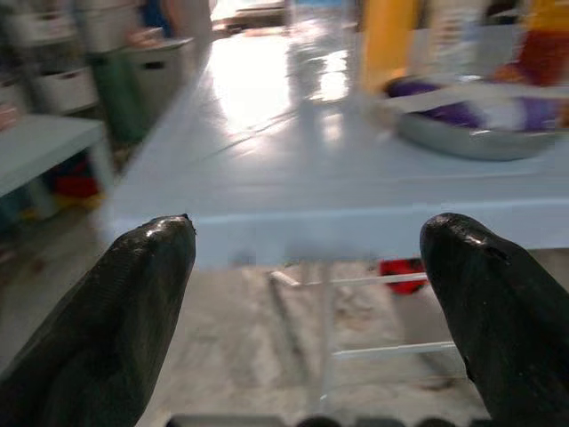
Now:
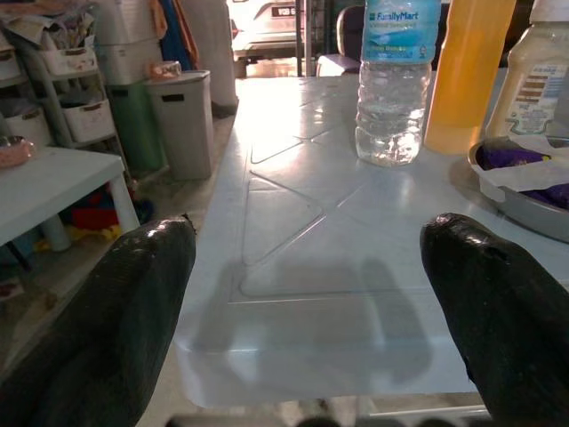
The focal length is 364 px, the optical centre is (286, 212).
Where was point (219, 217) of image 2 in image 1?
[161, 142]
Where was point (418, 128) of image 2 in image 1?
[347, 67]
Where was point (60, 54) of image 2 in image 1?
[36, 19]
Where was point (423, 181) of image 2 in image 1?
[347, 114]
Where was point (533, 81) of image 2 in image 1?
[451, 25]
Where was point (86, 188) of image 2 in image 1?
[67, 151]
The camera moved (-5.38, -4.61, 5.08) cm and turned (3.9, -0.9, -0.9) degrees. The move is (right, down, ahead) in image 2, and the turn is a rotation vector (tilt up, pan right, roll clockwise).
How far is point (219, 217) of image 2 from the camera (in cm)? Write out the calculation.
Match in image 1: (161, 142)
Lens distortion: small
With the camera's turn undone = (161, 142) rotated by (-3.9, 0.9, 0.9) degrees = (170, 166)
Parallax in y = 166 - 217 = -51 px
Pixels from centre = 166 - 212 = -46 px
Depth = (focal length * move down - pixels from centre * move ahead) / parallax = (364 * (-4.61) - (-46) * 5.08) / (-51) = (-1678.04 - (-233.68)) / (-51) = -1444.36 / (-51) = 28.3 cm
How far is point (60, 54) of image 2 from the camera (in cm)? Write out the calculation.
Match in image 1: (36, 19)
Lens distortion: small
With the camera's turn undone = (36, 19) rotated by (-3.9, 0.9, 0.9) degrees = (55, 48)
Parallax in y = 48 - 54 = -6 px, too small to triangulate
Depth ≈ 132.4 cm
